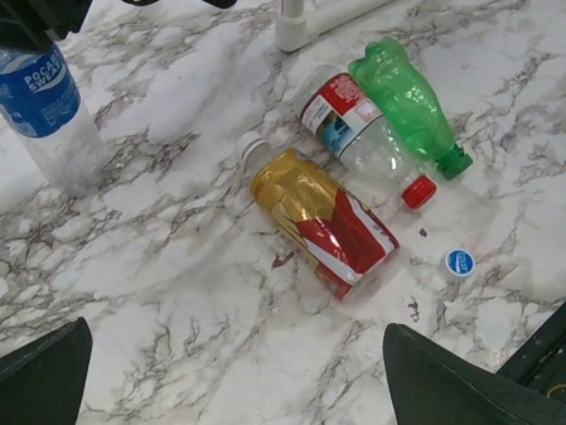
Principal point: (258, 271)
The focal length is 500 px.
- How would the fingertips need to move, in cm along the camera axes x right, y down, z forward, to reach the bottle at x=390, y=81? Give x, y, z.
= 14.1, -21.2, 35.3
